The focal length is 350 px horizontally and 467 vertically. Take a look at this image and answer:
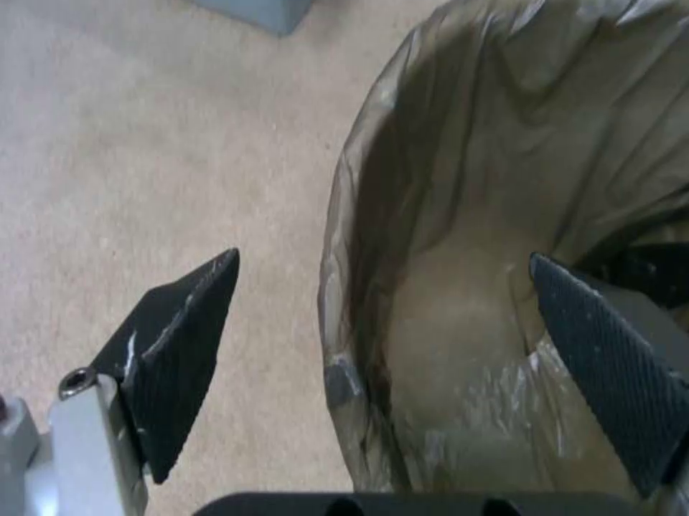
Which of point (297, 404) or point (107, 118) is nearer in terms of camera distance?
point (297, 404)

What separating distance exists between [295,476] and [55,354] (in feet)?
0.853

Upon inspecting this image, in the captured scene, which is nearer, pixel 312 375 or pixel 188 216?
pixel 312 375

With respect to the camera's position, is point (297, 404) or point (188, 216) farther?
point (188, 216)

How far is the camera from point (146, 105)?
1.501 ft

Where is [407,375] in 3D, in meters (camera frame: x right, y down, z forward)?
(0.058, 0.081, 0.333)

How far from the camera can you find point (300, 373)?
0.335 meters

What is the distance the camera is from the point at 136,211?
15.88 inches

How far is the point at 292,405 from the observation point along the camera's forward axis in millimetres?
325

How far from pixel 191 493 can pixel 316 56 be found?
16.27 inches

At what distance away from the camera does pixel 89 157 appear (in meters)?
0.432

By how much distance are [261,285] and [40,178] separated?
301mm

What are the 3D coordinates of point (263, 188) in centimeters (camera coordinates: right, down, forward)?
(-9.5, -6.4, 41.1)

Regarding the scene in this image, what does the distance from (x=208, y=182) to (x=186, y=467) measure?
233 millimetres

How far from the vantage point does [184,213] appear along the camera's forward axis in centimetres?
40.2

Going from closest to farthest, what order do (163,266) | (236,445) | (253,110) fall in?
1. (236,445)
2. (163,266)
3. (253,110)

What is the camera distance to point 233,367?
1.111ft

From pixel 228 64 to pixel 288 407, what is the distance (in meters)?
0.357

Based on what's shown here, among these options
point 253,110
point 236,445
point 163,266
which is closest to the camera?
point 236,445

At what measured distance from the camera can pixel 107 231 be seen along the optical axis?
0.395 m

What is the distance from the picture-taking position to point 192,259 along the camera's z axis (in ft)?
1.254

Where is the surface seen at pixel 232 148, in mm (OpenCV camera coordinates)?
(-138, -104, 431)

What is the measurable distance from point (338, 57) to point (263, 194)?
0.617ft
